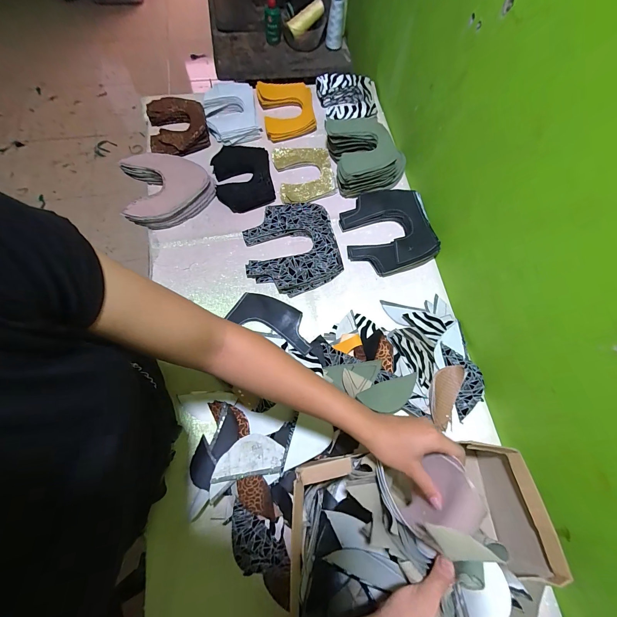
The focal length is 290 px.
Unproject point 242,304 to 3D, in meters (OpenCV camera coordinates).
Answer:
(-0.132, -0.007, 0.582)

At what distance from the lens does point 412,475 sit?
0.33 m

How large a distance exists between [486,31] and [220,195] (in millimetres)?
544

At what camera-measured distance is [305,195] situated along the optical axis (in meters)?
0.68

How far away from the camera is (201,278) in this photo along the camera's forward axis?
1.982ft

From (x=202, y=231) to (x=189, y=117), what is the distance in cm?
32.4

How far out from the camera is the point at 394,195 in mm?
663

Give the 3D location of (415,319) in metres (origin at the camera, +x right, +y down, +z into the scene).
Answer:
(0.212, 0.023, 0.580)

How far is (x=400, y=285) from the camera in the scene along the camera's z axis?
24.36 inches

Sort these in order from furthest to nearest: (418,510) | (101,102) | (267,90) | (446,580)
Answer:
(101,102) > (267,90) > (418,510) > (446,580)

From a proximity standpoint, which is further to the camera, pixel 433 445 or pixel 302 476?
pixel 302 476

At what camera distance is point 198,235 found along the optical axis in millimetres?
639

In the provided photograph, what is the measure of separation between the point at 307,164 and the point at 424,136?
0.885ft

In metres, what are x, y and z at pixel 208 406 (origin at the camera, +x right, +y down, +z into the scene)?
(-0.177, 0.173, 0.519)

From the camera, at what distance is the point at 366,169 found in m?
0.63

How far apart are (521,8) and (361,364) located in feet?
1.77

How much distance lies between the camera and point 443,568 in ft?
1.01

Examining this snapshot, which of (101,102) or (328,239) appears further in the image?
(101,102)

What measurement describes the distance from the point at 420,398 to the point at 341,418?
0.819ft

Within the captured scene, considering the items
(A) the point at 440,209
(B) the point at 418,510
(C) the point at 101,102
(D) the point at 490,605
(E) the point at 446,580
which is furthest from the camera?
(C) the point at 101,102

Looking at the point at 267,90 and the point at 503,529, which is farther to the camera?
the point at 267,90

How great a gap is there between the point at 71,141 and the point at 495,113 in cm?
226.7

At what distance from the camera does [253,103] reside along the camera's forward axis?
2.422 ft
